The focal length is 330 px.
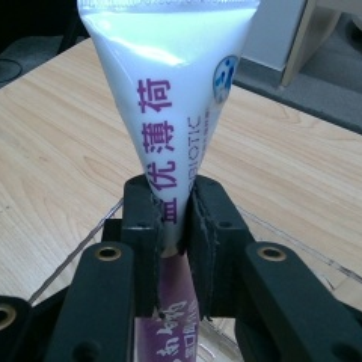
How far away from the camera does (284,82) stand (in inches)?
54.43

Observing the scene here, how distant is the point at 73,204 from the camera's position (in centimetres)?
26.3

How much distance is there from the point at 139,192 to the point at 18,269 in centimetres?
18.5

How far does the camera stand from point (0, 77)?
1414mm

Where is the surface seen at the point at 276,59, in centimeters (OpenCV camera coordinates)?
(37.2, -48.0, 134.5)

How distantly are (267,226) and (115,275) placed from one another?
0.217 m

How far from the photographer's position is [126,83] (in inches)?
2.84

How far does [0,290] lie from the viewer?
8.55 inches

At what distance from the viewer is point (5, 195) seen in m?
0.265

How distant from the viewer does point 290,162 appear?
0.309 metres

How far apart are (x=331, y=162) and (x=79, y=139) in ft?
0.767

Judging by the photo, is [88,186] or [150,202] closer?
[150,202]

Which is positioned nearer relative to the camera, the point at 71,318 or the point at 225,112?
the point at 71,318

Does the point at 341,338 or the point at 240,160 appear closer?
the point at 341,338

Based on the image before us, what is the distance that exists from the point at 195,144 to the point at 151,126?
0.040 feet

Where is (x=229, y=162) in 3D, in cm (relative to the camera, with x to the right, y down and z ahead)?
(4.3, -1.7, 30.5)

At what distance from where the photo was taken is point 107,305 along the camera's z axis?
0.055 m

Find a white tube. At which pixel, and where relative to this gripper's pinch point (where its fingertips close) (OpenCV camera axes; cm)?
(165,98), offset (0.1, -2.5, -3.9)
